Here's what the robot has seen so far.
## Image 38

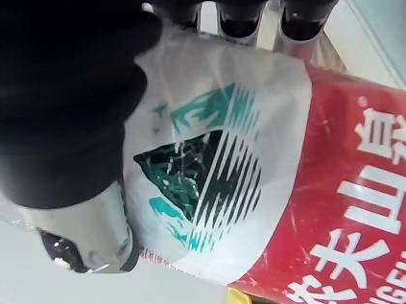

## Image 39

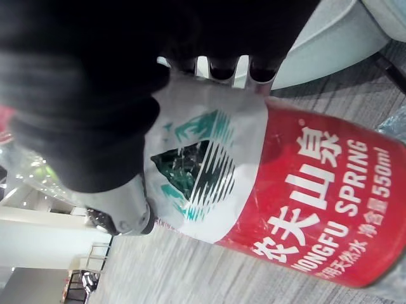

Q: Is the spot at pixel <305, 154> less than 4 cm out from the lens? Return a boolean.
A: False
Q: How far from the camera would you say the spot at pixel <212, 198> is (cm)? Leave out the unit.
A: 7.7
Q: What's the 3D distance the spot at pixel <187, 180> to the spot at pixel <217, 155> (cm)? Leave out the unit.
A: 1.6
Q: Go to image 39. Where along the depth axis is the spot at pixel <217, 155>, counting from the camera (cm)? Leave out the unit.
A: 7.4
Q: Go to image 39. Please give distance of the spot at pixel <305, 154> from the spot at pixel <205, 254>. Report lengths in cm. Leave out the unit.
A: 112.2
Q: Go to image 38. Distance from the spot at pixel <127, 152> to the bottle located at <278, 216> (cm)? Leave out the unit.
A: 4.6
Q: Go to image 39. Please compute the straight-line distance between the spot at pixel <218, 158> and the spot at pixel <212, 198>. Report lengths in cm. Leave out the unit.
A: 1.6
